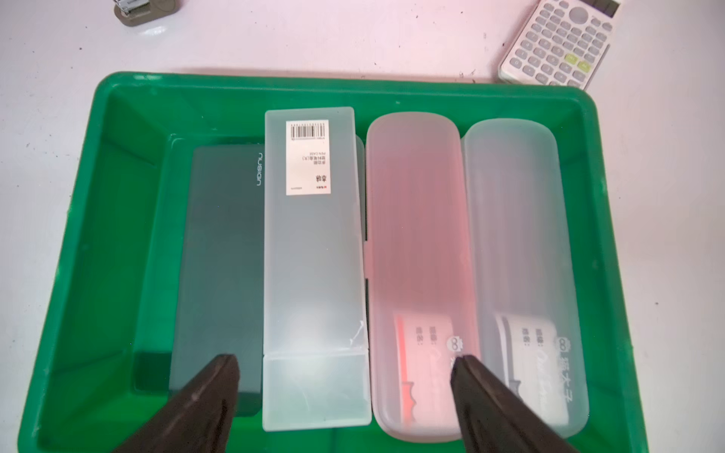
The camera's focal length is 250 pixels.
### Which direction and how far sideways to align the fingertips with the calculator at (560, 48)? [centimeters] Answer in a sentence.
Measured sideways from the fingers, the position of the calculator at (560, 48) is 20.9 cm right.

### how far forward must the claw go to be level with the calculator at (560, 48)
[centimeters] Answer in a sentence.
Ignoring sideways offset, the calculator at (560, 48) is ahead of the fingertips along the tool axis by 24.9 cm.

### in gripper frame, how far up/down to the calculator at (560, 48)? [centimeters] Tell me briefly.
It's 12.5 cm up.

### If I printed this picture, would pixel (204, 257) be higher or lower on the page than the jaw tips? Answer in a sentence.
Pixel (204, 257) is higher in the picture.

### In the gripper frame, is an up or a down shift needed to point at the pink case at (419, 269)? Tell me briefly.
Move the gripper down.

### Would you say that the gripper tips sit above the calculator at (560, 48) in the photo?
No.

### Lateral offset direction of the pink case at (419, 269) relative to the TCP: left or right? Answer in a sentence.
In the photo, the pink case at (419, 269) is found to the right of the gripper.

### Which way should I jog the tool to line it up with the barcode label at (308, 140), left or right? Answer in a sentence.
Measured against the claw, the barcode label at (308, 140) lies left.

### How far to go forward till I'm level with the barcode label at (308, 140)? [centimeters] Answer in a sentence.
In the gripper's forward direction, the gap from the tips to the barcode label at (308, 140) measures 14.7 cm.

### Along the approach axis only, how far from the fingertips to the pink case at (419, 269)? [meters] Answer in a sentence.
For the fingertips to be even with the pink case at (419, 269), the arm must advance 0.092 m.

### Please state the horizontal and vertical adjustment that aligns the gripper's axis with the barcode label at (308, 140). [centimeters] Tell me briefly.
It's 3.8 cm left and 5.5 cm up.

